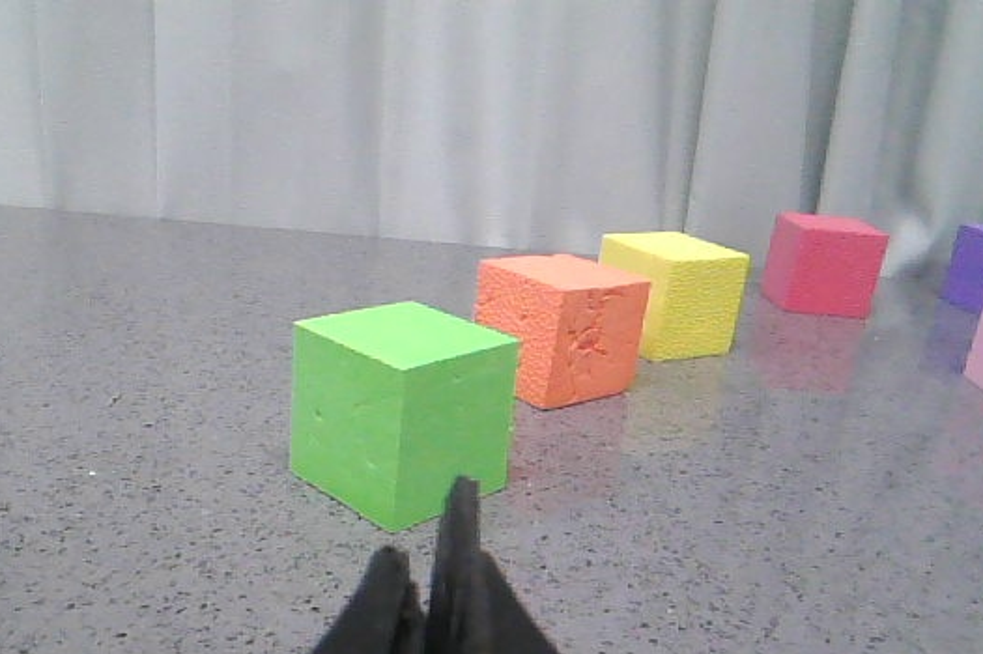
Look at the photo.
The real width of the green cube at (x=400, y=387) is roughly 82mm.
From the camera's viewpoint, the closer of the green cube at (x=400, y=387) and the red cube at (x=825, y=260) is the green cube.
